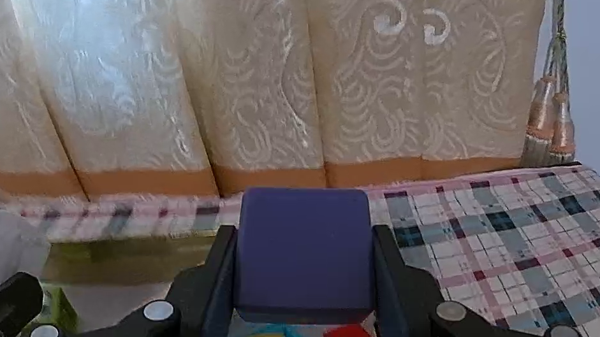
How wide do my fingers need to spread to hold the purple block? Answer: 3.7 centimeters.
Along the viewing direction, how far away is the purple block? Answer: 10.1 centimeters.
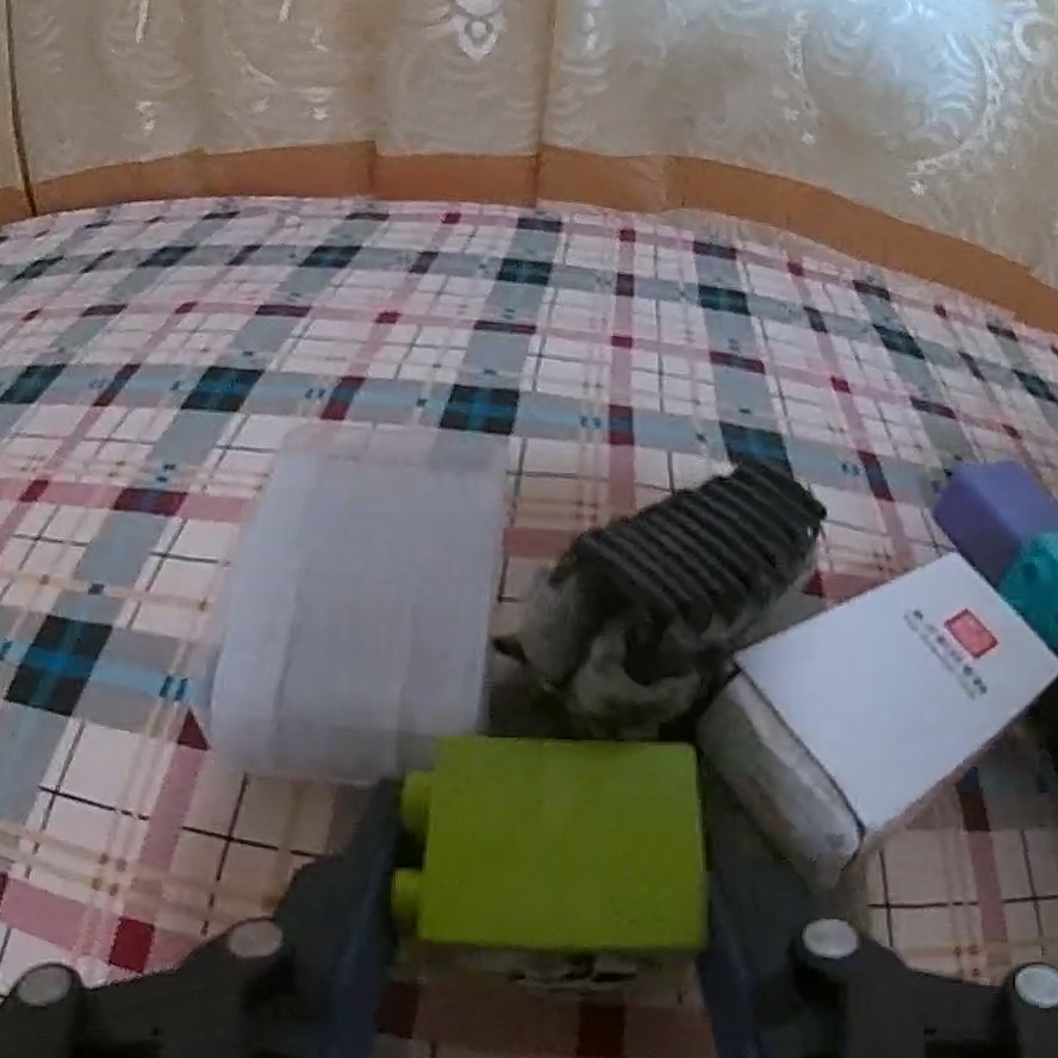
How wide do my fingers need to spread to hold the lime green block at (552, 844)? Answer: 3.8 centimeters.
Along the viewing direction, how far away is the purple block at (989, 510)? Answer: 18.1 centimeters.
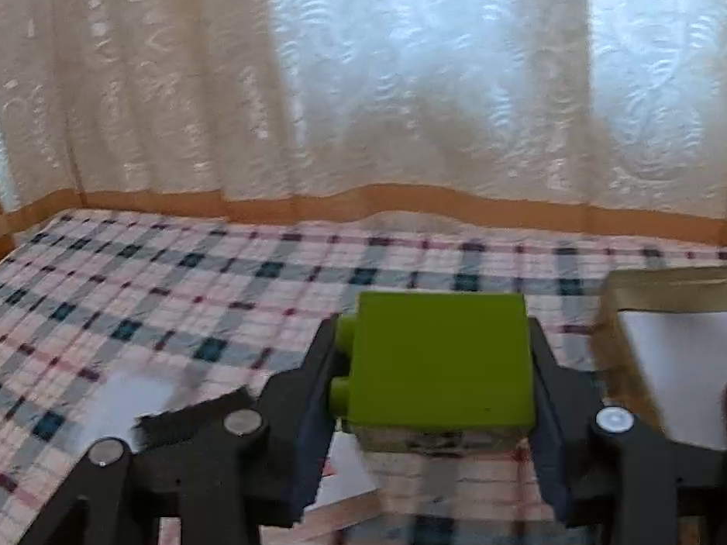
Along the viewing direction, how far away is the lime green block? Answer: 9.4 centimeters.
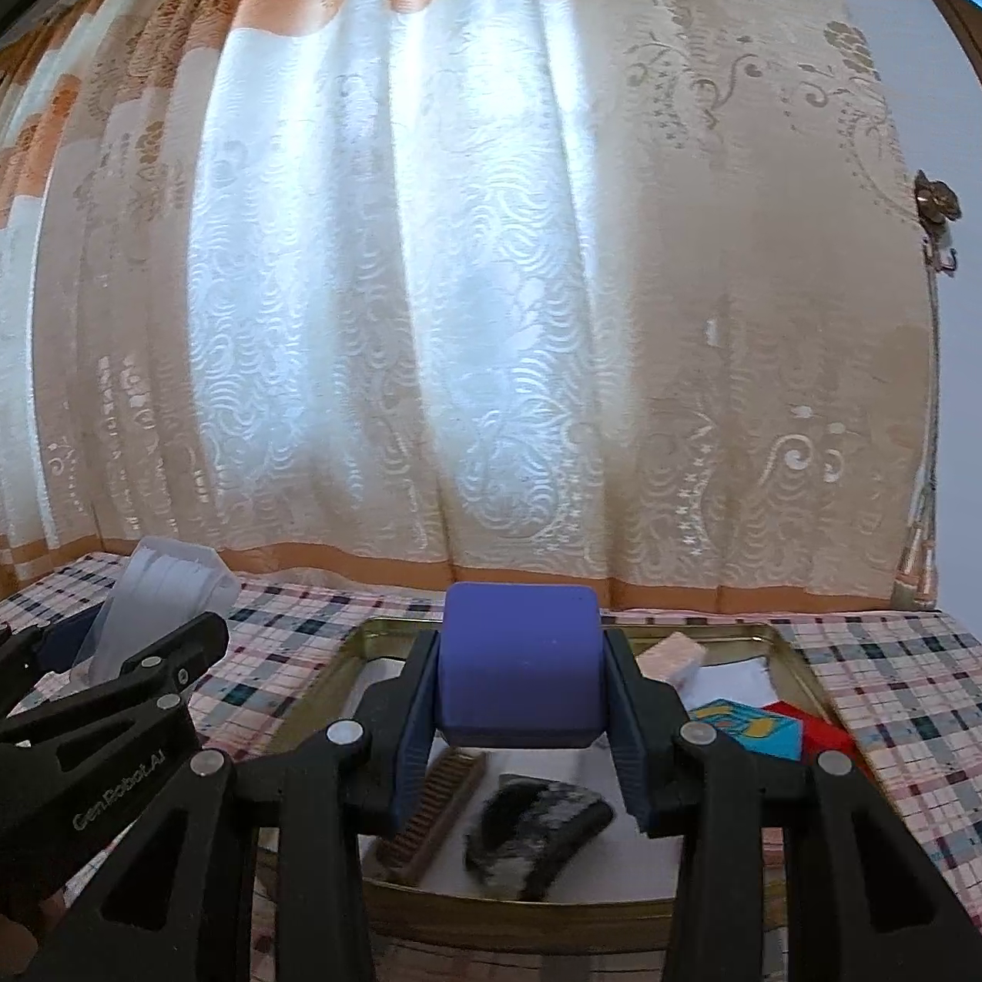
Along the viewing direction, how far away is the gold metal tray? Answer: 12.1 centimeters.
